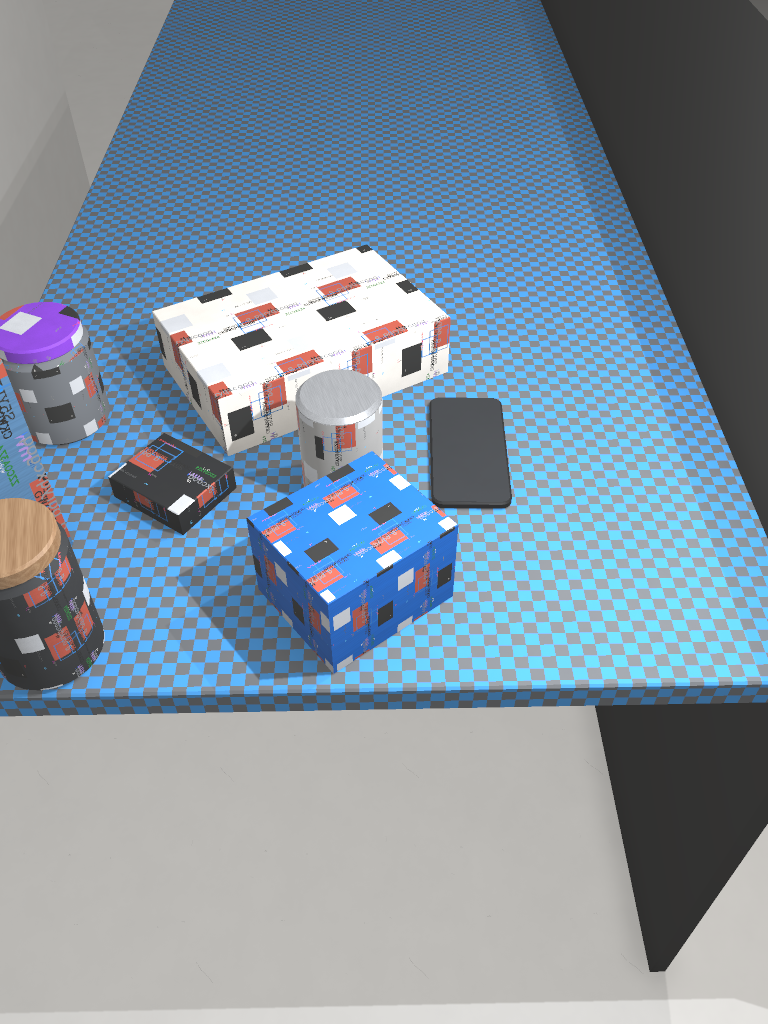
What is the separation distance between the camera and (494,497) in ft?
2.662

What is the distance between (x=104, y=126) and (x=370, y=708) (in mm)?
2844

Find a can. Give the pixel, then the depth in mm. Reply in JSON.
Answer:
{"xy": [337, 421], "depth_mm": 733}

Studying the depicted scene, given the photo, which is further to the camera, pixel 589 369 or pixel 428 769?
pixel 428 769

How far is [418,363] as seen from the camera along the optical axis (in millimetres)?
921

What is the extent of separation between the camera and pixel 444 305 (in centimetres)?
104.1

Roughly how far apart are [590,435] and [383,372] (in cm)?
21.6

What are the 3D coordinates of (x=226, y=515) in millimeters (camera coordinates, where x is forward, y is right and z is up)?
(810, -143, -3)

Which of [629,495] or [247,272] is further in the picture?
[247,272]

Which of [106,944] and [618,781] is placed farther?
[618,781]

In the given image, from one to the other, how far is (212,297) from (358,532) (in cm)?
38.6

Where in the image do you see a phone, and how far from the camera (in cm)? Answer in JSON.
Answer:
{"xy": [468, 454], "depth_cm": 85.2}

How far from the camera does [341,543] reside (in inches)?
26.24

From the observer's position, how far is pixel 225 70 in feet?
5.071

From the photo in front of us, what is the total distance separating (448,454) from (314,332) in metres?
0.183

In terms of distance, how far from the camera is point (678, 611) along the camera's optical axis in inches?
28.77

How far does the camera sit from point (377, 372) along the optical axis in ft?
2.946

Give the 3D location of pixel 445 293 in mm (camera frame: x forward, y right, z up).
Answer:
(1058, 73, 260)

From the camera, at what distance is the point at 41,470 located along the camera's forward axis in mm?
718
